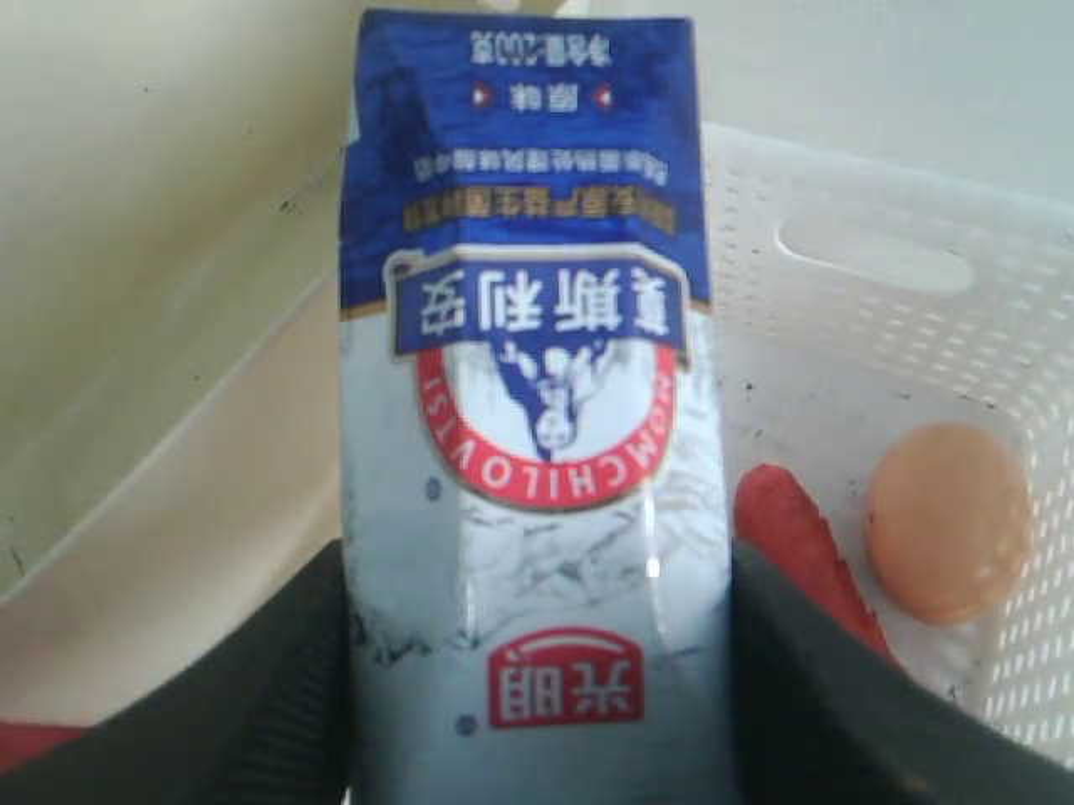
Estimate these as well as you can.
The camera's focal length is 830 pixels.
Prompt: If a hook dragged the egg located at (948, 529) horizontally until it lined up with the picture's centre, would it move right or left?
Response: left

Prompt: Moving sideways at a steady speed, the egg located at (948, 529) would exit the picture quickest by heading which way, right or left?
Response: right

